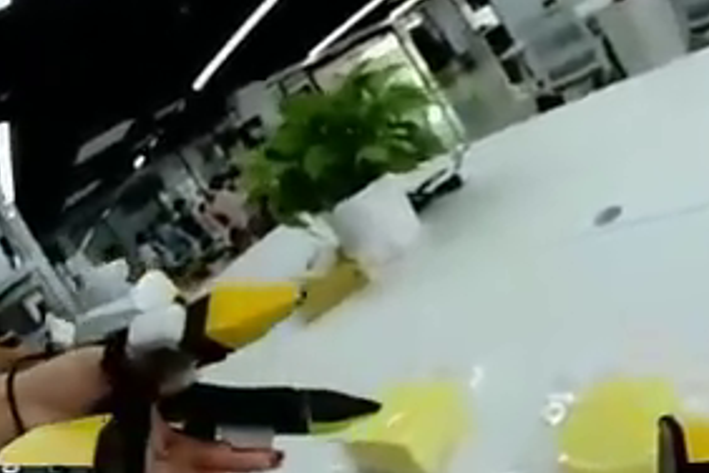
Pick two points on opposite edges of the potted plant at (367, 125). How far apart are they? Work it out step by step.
Actual span ≈ 28.9 cm
Edges: (322, 217), (396, 68)
Span in pixels = √((396 - 322)² + (217 - 68)²) = 166 px
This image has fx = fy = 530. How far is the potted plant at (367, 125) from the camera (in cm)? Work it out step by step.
Depth = focal length · actual span / span in pixels = 530 · 28.9 / 166 = 92.3 cm
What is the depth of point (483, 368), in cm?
45.8
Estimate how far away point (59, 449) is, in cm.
8.1
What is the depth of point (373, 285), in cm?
84.4
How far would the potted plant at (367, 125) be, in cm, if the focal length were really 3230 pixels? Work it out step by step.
Depth = focal length · actual span / span in pixels = 3230 · 28.9 / 166 = 562.3 cm
